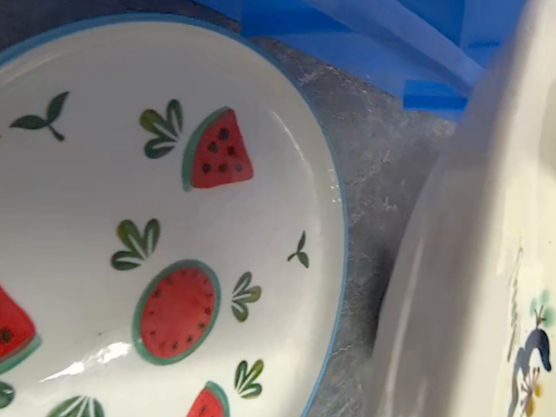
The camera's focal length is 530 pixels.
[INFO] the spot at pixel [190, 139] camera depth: 22 centimeters
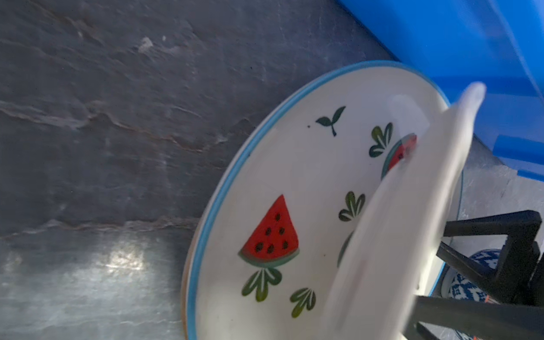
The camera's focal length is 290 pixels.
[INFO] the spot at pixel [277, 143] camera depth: 13 centimeters
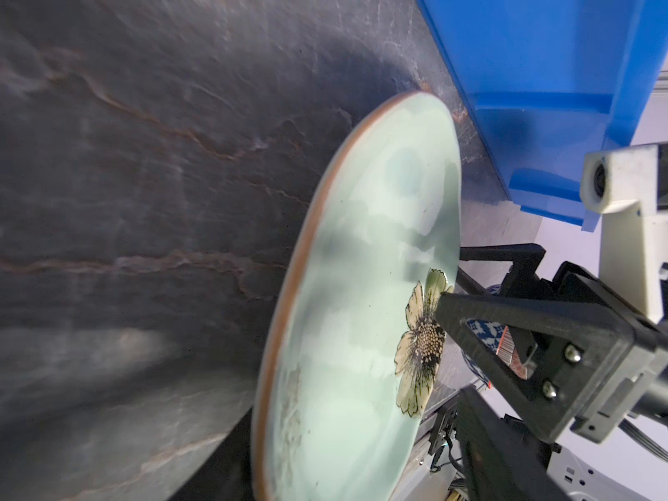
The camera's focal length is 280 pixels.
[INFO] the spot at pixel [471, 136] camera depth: 22 centimeters
